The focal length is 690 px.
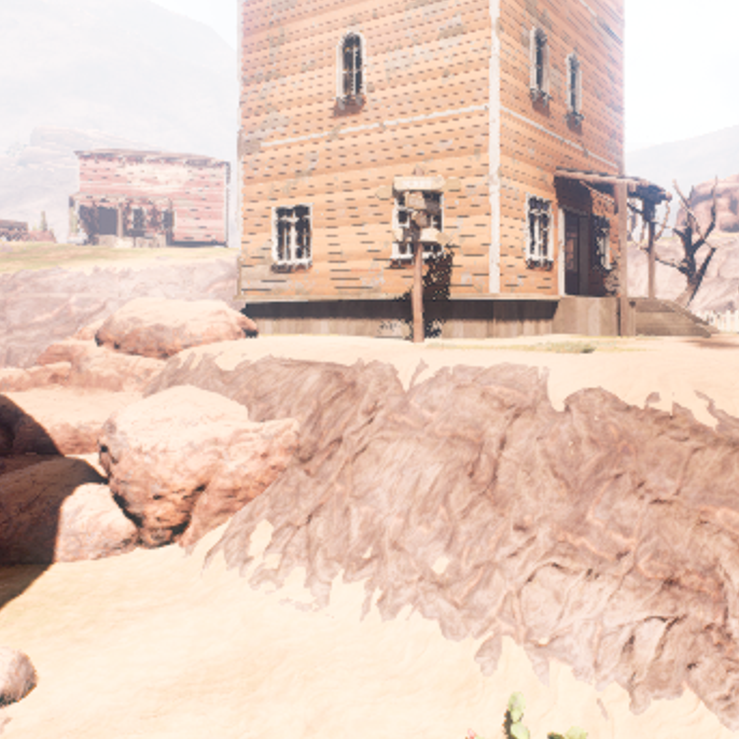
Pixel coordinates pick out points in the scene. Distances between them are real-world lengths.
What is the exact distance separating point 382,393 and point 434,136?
26.4 feet

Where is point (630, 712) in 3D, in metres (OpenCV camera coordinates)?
(1.90, 2.45, 4.94)

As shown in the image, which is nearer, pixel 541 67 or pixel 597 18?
pixel 541 67

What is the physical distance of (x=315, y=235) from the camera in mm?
17559

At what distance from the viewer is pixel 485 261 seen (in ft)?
47.3

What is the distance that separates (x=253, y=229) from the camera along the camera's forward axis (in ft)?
62.4

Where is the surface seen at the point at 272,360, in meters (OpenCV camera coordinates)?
(-1.46, -0.20, 11.55)

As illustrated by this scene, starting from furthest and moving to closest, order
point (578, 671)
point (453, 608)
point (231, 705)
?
point (453, 608) > point (231, 705) > point (578, 671)

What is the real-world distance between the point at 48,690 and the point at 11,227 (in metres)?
50.2

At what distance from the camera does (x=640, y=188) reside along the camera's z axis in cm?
1506

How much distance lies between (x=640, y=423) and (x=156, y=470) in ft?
19.1

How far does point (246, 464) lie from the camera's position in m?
9.14

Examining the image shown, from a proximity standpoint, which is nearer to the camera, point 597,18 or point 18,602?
point 18,602

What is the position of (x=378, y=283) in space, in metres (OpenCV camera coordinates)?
(0.29, -2.09, 16.37)

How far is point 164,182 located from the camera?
54.3 m

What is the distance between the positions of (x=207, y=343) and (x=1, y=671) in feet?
27.9

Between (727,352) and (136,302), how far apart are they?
11456 millimetres

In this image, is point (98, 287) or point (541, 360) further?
point (98, 287)

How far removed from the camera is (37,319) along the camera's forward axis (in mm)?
37163

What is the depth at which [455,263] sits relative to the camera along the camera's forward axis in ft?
49.0

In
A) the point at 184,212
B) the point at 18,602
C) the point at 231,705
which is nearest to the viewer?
the point at 231,705

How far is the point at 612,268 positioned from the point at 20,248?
39.8m

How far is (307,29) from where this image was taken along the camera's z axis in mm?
17309
